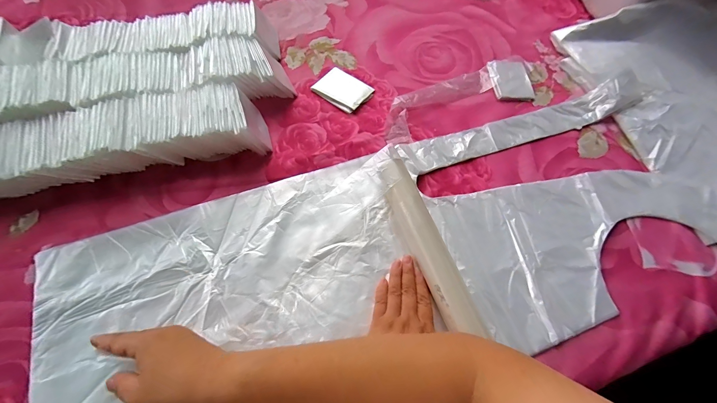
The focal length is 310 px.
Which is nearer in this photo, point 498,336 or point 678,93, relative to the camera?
point 498,336

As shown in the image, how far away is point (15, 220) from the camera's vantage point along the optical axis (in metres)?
0.377

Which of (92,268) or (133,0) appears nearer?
(92,268)

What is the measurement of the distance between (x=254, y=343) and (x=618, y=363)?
0.409 m

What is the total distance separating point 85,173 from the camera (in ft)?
1.303

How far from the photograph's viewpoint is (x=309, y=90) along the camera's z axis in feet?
1.662

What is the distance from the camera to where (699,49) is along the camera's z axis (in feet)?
1.681

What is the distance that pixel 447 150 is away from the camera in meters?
0.460

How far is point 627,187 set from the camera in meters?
0.447

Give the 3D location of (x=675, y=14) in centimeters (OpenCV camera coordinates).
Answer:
(53.4, -31.5, 51.9)

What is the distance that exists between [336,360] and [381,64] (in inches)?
18.88

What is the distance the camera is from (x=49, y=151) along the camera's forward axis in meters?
0.375

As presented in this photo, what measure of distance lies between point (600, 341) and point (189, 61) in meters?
0.653

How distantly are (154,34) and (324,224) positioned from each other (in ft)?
1.349

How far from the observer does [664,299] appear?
38.2cm

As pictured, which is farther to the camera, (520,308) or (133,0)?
(133,0)

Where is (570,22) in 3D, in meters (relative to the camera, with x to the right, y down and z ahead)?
(0.426, -0.361, 0.620)

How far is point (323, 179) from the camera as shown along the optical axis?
431 millimetres

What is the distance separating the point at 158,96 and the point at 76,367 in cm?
33.2

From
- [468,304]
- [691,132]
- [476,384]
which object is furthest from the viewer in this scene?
[691,132]

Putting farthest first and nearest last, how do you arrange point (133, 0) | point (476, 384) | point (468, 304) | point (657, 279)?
point (133, 0) → point (657, 279) → point (468, 304) → point (476, 384)

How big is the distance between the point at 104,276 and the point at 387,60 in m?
0.521

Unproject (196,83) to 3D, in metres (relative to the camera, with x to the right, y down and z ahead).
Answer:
(-0.228, -0.166, 0.434)
